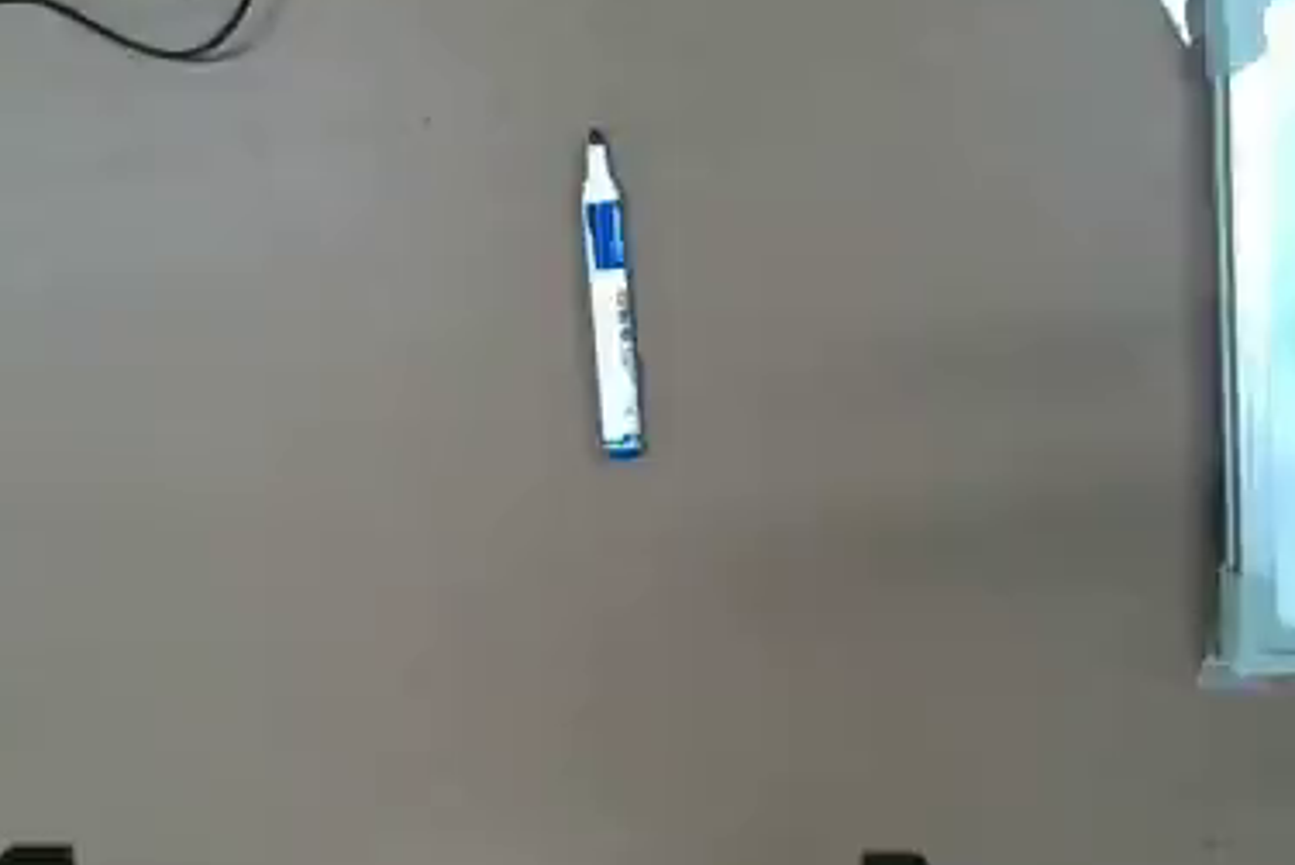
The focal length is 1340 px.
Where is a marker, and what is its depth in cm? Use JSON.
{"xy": [597, 198], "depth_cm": 55.1}
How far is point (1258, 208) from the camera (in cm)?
53.7
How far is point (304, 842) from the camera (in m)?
0.609
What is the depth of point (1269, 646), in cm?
55.8
